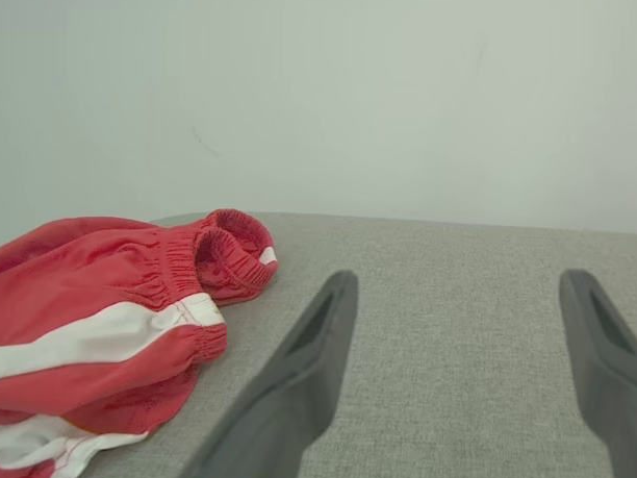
So is the point at (x=137, y=430) further from the camera than 0.46 metres, would you say?
1) Yes
2) No
2) No
What's the camera's distance to the point at (x=431, y=75)?
1) 0.312 metres
2) 0.548 metres
2) 0.548 metres
What's the depth to the point at (x=436, y=432)?
1) 0.225 metres
2) 0.105 metres
1) 0.225 metres
